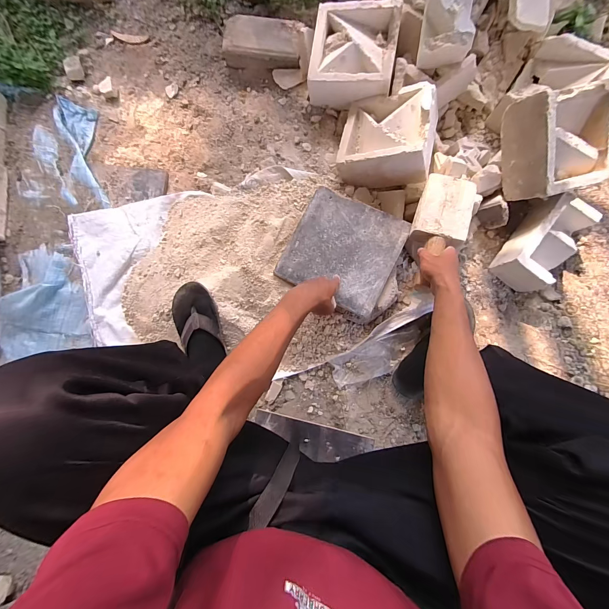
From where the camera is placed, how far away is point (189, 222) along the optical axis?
0.735 meters

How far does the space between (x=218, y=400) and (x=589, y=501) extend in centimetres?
36.7

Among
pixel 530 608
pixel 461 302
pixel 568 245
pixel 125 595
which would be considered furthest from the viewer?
pixel 568 245

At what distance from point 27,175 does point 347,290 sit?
2.996ft

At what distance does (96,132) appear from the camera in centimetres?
80.4

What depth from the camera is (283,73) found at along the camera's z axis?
0.781m

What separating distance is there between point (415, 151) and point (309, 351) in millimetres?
494

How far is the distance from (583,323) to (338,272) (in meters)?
0.600

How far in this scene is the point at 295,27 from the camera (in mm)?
763

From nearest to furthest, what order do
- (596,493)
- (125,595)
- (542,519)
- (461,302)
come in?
(125,595) < (596,493) < (542,519) < (461,302)

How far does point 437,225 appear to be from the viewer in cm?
60.4

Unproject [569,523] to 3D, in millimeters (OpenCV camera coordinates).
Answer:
(246, 204, 269)

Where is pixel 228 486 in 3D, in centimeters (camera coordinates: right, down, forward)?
(-9.0, 21.5, 33.4)

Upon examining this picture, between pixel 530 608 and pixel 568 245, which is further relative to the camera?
pixel 568 245

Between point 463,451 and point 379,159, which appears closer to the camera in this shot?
point 463,451

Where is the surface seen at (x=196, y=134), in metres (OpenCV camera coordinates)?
(-0.302, -0.472, 0.796)

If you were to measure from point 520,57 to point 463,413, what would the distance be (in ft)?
3.138

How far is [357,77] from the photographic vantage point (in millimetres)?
685

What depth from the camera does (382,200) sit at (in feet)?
2.394

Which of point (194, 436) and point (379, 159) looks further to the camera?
point (379, 159)

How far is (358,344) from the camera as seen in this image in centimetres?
69.1

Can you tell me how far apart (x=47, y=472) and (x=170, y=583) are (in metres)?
0.125

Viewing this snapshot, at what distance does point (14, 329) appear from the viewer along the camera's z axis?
68.9 centimetres
